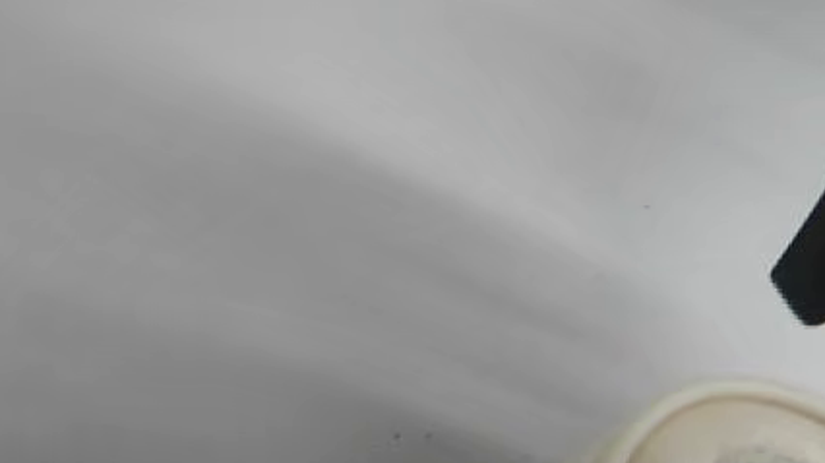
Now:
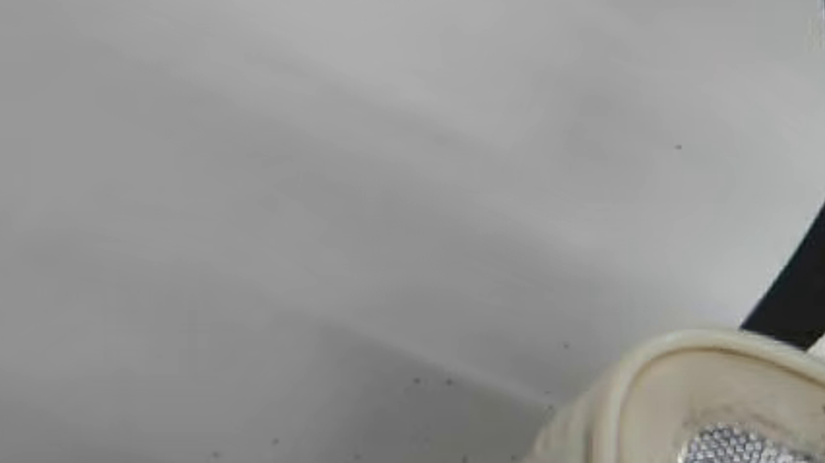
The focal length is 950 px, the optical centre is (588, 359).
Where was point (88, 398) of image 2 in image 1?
[79, 461]
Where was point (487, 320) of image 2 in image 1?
[461, 375]
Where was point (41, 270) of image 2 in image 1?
[35, 340]
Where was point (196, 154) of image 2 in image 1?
[182, 226]
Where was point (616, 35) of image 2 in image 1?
[583, 101]
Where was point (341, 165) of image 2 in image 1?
[321, 232]
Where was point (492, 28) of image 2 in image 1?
[464, 98]
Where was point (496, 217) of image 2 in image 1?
[470, 277]
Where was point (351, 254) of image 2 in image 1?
[331, 316]
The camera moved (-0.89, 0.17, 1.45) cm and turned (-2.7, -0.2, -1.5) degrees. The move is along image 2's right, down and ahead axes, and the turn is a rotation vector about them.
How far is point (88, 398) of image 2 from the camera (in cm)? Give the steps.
Same point in image 1: (79, 461)
Lens distortion: small
Corrected for the turn = (79, 461) rotated by (2.7, 0.2, 1.5) degrees = (83, 403)
Shift in x = 83 − 88 = -5 px, too small to triangulate
Estimated depth ≈ 25.4 cm
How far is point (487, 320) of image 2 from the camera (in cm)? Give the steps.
Same point in image 1: (461, 375)
Lens distortion: small
Corrected for the turn = (461, 375) rotated by (2.7, 0.2, 1.5) degrees = (465, 327)
Shift in x = 465 − 487 = -22 px
Pixels from centre = 465 − 588 = -123 px
Depth = (focal length × move right − pixels from centre × move ahead) ÷ shift = (950 × (-0.89) − (-123) × 1.45) ÷ (-22) = (-845.5 − (-178.35)) ÷ (-22) = -667.15 ÷ (-22) = 30.3 cm
